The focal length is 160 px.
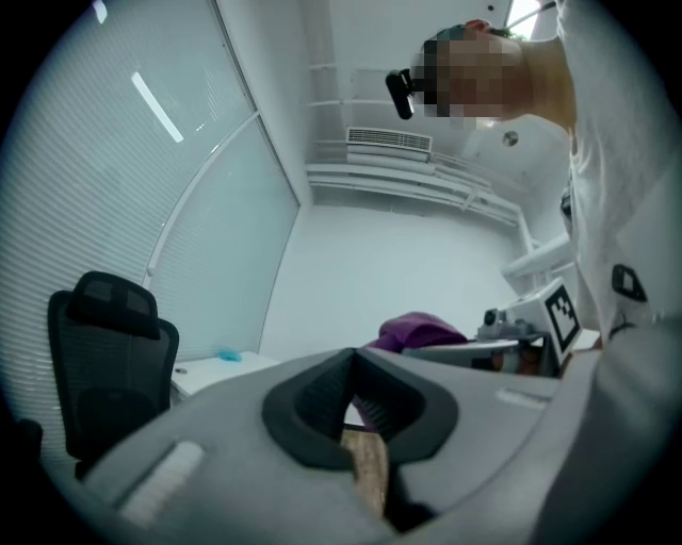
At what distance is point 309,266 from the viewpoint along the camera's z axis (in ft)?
5.77

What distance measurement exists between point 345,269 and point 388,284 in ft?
1.60

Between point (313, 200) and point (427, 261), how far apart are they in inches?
68.74

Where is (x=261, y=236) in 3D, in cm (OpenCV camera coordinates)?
(-70.7, -28.3, 127.5)

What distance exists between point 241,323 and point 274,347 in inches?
17.57

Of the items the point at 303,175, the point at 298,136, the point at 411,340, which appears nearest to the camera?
the point at 411,340

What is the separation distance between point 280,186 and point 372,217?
3.917 ft

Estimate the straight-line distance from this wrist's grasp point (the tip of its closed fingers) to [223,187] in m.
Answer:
1.16

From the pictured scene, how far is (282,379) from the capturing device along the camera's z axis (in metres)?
0.07

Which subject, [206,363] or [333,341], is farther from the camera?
[333,341]

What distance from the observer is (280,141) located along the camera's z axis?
3.802 ft

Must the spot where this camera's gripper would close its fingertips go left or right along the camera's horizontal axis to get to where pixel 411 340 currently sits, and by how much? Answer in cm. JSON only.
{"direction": "right", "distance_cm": 4.9}

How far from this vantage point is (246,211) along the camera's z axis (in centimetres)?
104.5

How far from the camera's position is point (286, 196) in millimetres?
1525

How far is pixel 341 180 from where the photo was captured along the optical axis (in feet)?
6.05

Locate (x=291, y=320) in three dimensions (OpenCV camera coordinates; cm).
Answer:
(-52.4, 51.1, 151.5)

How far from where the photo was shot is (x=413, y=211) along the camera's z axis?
2.11 meters

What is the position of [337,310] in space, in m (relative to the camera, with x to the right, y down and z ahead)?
(-0.069, 0.405, 1.570)

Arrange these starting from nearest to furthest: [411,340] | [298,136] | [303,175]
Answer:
[411,340] → [298,136] → [303,175]

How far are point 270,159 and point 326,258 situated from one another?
1.14 m

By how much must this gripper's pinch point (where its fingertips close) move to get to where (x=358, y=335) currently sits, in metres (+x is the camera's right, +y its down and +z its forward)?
(0.131, 0.585, 1.369)

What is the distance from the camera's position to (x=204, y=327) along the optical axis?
2.578 feet

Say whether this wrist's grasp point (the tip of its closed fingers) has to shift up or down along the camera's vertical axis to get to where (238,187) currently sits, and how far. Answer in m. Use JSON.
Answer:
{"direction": "up", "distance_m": 0.611}

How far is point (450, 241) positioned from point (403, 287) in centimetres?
100.4

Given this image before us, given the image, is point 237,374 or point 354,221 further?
point 354,221

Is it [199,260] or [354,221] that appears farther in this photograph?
[354,221]

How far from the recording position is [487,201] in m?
1.71
